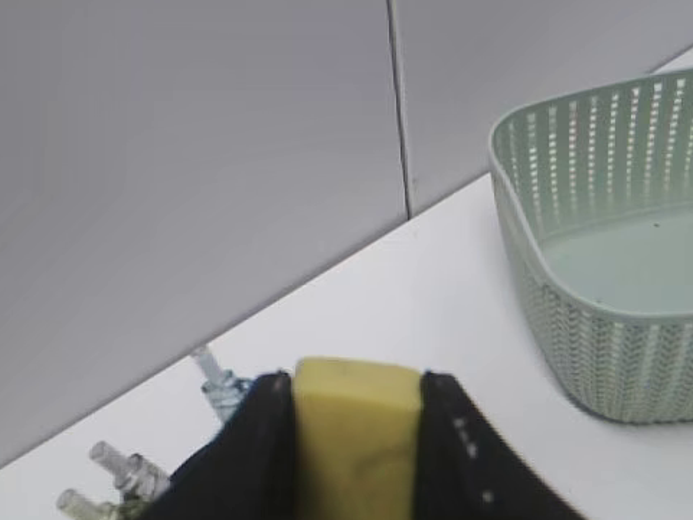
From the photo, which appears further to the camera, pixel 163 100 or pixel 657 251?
pixel 657 251

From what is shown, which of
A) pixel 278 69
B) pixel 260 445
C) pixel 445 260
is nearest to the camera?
pixel 260 445

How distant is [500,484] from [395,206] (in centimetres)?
35.0

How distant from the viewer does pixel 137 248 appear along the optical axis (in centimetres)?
33.5

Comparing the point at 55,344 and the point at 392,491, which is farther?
the point at 55,344

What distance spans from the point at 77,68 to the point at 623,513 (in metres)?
0.279

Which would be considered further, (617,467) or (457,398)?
(617,467)

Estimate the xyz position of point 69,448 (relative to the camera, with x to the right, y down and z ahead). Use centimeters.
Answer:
(-13.4, 9.1, 34.7)

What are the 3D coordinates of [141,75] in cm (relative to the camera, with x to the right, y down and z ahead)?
(-8.5, -7.7, 29.4)

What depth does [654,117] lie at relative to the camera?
0.373 meters

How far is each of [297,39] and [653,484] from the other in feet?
0.811

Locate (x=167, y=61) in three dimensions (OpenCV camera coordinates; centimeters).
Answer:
(-7.6, -8.4, 29.8)

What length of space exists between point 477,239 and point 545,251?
0.038m

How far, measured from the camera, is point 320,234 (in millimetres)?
405

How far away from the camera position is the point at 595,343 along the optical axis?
0.272 meters

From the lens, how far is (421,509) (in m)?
0.110

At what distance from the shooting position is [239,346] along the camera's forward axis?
379 mm

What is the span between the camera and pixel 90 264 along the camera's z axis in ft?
1.064

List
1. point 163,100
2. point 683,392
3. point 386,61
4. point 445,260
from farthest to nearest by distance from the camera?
1. point 445,260
2. point 386,61
3. point 163,100
4. point 683,392

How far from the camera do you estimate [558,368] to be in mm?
315

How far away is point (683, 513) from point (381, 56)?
248 mm

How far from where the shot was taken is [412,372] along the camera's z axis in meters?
0.112

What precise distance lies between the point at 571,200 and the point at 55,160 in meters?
0.266
